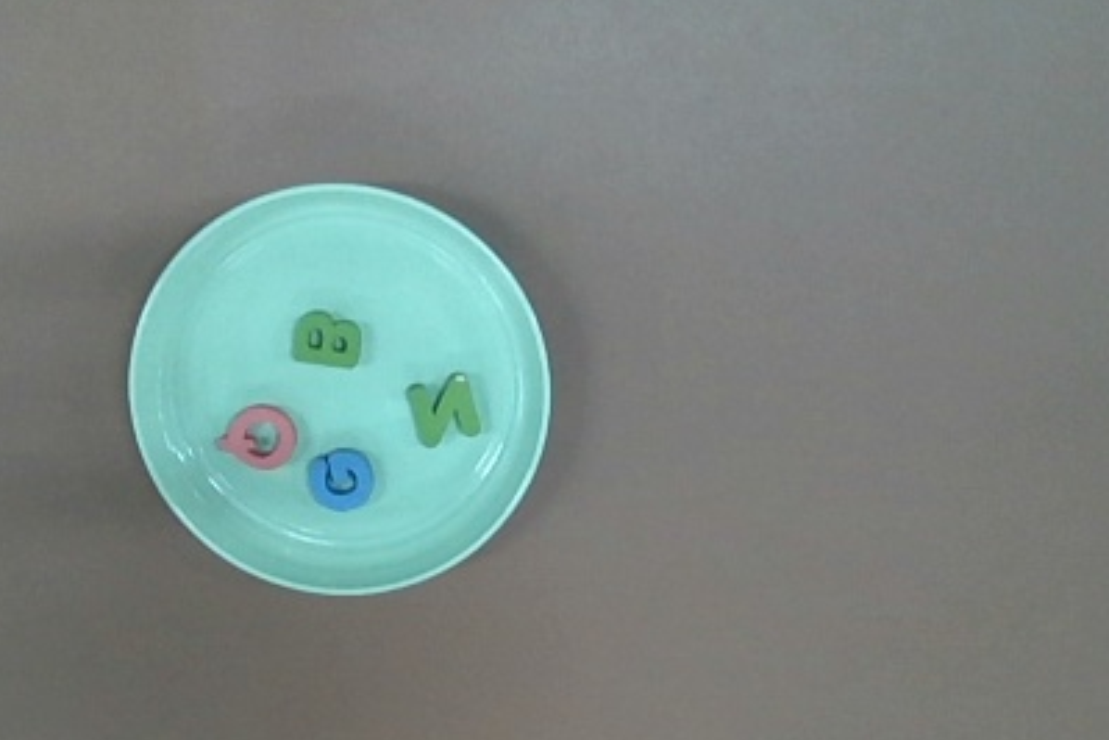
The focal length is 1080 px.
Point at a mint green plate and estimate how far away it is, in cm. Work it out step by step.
Position in the image: (348, 310)
Opposite edges: (129, 389), (548, 389)
Size in pixels = 548 − 129 = 419 px
True size ≈ 19.8 cm
Distance = focal length × true size ÷ size in pixels = 1080 × 19.8 ÷ 419 = 51.0 cm
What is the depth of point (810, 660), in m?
0.56
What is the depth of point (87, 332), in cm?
52.7
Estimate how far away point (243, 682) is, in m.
0.58
